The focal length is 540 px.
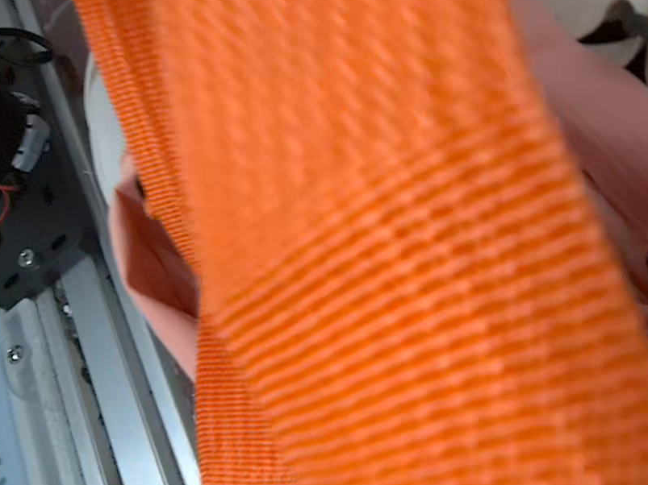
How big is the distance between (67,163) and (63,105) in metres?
0.056

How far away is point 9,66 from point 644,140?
0.402 meters

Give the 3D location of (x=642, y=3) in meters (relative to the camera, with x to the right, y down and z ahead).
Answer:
(0.112, -0.077, 0.187)

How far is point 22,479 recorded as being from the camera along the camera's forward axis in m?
0.290

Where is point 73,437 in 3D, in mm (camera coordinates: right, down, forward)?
(-128, 95, 288)

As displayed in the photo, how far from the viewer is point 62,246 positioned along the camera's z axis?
326 millimetres

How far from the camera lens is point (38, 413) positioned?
30.0 centimetres

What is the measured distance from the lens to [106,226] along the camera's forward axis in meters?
0.333

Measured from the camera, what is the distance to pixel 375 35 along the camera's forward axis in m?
0.051

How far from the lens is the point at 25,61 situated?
15.94 inches

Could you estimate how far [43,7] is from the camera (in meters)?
0.451

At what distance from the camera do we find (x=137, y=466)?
0.870 feet

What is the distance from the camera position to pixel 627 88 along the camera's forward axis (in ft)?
0.602

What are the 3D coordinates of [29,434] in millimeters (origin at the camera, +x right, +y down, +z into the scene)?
(-154, 96, 298)

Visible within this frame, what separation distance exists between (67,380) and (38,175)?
0.125 metres
